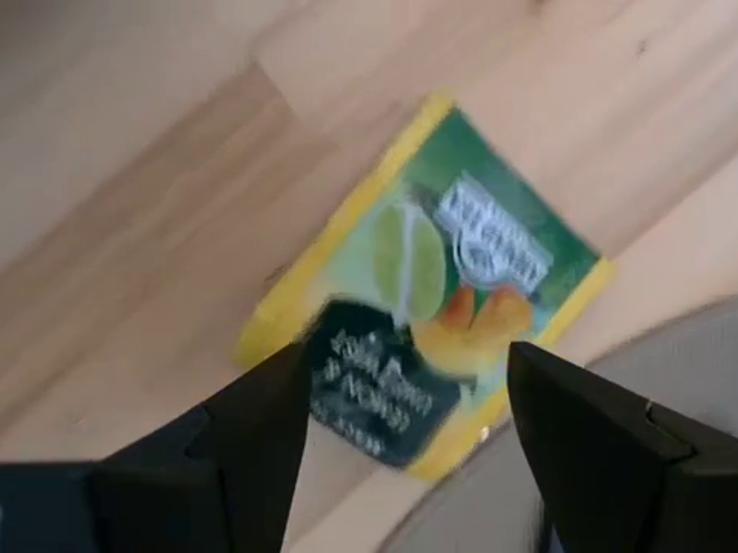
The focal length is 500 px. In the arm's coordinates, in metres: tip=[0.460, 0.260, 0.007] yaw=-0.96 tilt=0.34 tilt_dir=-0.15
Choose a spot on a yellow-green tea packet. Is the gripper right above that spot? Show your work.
Yellow-green tea packet: pixel (425, 292)
Spot straight below the gripper: (401, 357)
Gap right in the image: about 0.006 m
Gap up in the image: about 0.015 m
Image right, in the arm's axes = (cos(yaw), sin(yaw)) = (cos(-0.96), sin(-0.96)) = (0.574, -0.819)
Image up, in the arm's axes = (-sin(yaw), cos(yaw)) = (0.819, 0.574)
Move = gap right * image right + gap up * image up = 0.006 * (0.574, -0.819) + 0.015 * (0.819, 0.574) = (0.016, 0.004) m
New position = tip + move = (0.460, 0.260) + (0.016, 0.004) = (0.476, 0.264) m
Distance to move = sqrt(0.016^2 + 0.004^2) = 0.016 m
Lined up (within 0.02 m)? 0.016 < 0.02, so yes
